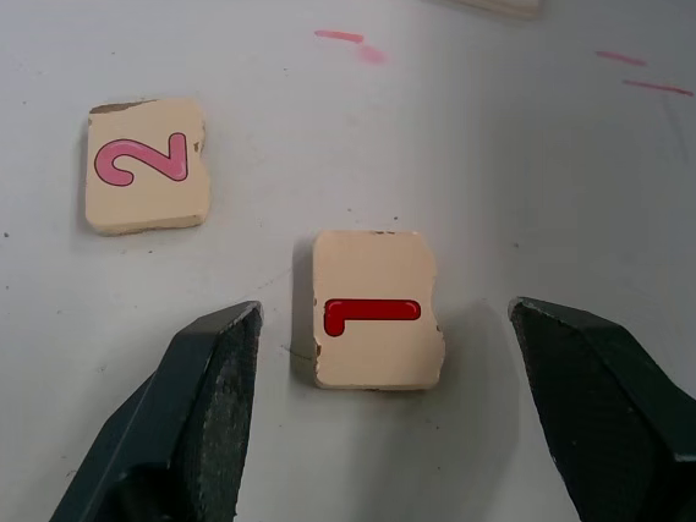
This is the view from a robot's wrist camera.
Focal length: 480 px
A straight line from the surface at (185,99) to the surface at (182,179) would be 2.5cm long.
The image puts the surface at (355,426) at a depth of 9.5cm.
Along the camera's viewing axis, the surface at (286,227) is 11.2cm out.
Measured from the camera, the surface at (142,300) is 10.1cm away.
Measured point to point, the surface at (192,177) and the surface at (415,197) are 5.4cm apart.
The surface at (415,197) lies at roughly 12.0cm from the camera.
